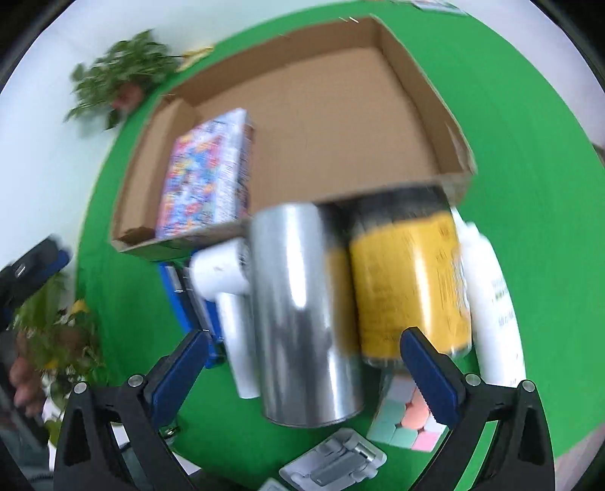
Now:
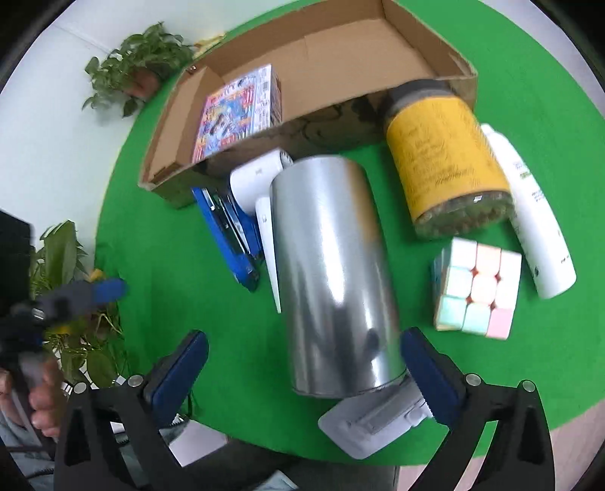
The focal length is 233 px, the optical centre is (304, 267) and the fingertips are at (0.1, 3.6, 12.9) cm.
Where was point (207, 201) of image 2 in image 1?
[171, 282]
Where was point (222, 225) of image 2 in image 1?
[185, 309]
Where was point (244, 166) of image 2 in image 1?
[205, 253]
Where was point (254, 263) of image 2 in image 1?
[215, 346]
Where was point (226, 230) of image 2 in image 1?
[190, 314]
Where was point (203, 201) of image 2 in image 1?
[168, 282]
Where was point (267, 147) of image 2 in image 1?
[228, 235]
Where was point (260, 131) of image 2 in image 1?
[221, 221]
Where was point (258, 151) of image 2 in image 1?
[220, 238]
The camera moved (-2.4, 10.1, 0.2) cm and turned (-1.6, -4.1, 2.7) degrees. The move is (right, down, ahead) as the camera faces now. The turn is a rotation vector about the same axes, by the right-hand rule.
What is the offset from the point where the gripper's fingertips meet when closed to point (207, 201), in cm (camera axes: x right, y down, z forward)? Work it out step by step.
Match in image 1: (171, 282)
Lens distortion: too large to triangulate
Estimated depth ≈ 27.5 cm
Right of the camera ≈ -12.7 cm
Down from the camera ≈ -8.6 cm
From the fingertips = (right, down, depth) − fingertips = (-12.7, -8.6, 27.5) − (0.1, 3.6, 12.9) = (-12.8, -12.2, 14.6) cm
Between the fingers? no
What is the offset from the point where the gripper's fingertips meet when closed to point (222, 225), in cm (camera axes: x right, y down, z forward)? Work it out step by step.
Match in image 1: (185, 309)
Lens distortion: too large to triangulate
Estimated depth ≈ 26.8 cm
Right of the camera ≈ -10.1 cm
Down from the camera ≈ -5.1 cm
From the fingertips = (right, down, depth) − fingertips = (-10.1, -5.1, 26.8) − (0.1, 3.6, 12.9) = (-10.2, -8.7, 13.9) cm
Between the fingers? no
